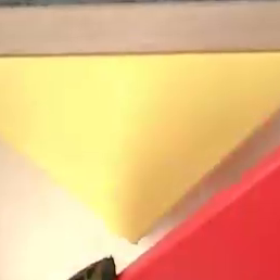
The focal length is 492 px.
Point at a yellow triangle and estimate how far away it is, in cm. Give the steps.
Position in the image: (130, 125)
Opposite edges: (123, 54), (126, 238)
Span in pixels = sqrt((126 - 123)**2 + (238 - 54)**2) = 184 px
Physical span ~ 4.6 cm
Distance = focal length * physical span / span in pixels = 492 * 4.6 / 184 = 12.3 cm
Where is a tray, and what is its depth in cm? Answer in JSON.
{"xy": [118, 26], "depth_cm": 10.9}
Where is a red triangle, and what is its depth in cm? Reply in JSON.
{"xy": [249, 278], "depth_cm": 11.1}
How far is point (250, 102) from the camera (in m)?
0.112
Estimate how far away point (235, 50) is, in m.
0.108
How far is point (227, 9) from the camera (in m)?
0.105
